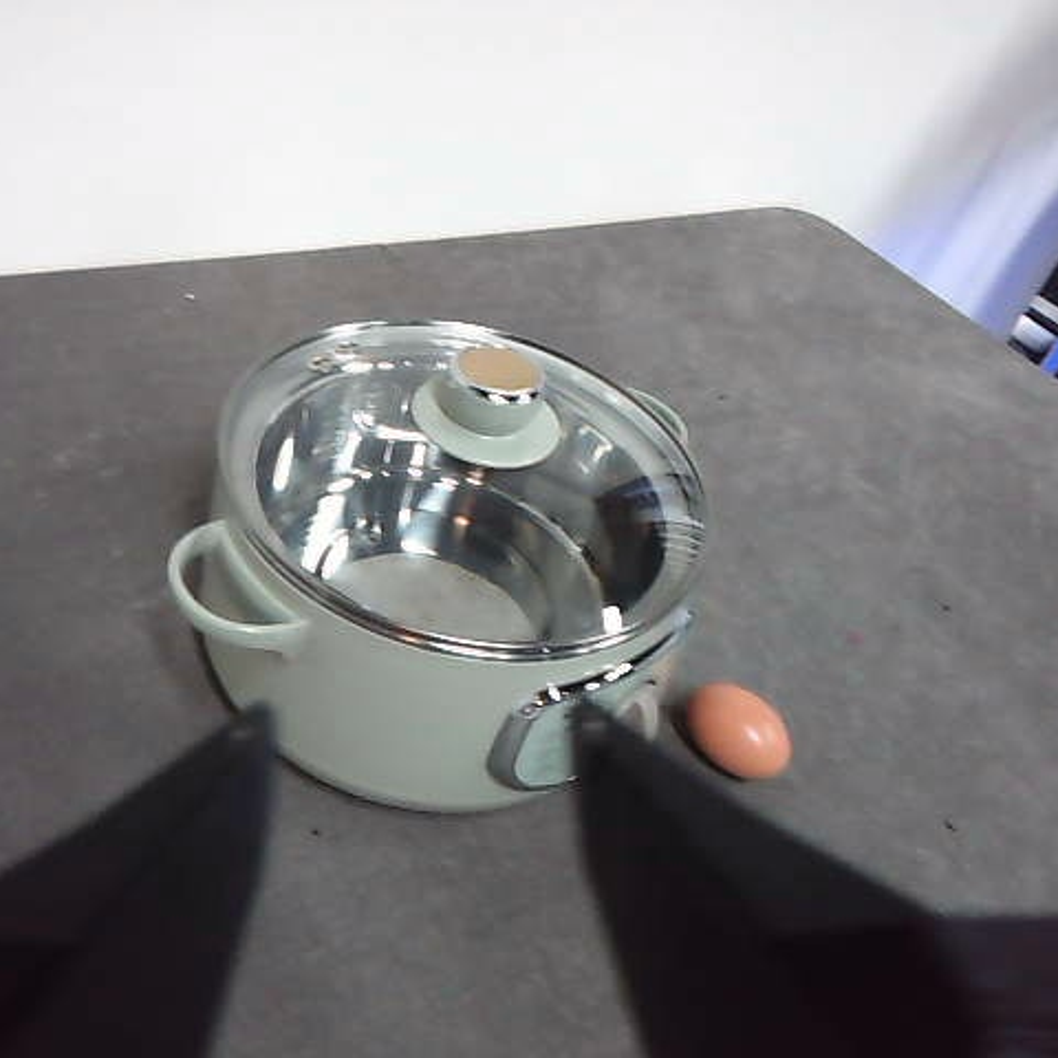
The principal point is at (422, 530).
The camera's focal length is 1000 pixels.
1. In the camera's frame, with x right, y forward, z up, what is the (x, y, z) position of the lid in centimetres?
(3.5, 58.4, 1.7)
2. I need the 3D location of the egg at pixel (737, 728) in the camera's coordinate frame (x right, y forward, z up). What is it in centimetres?
(16.4, 52.2, -10.3)
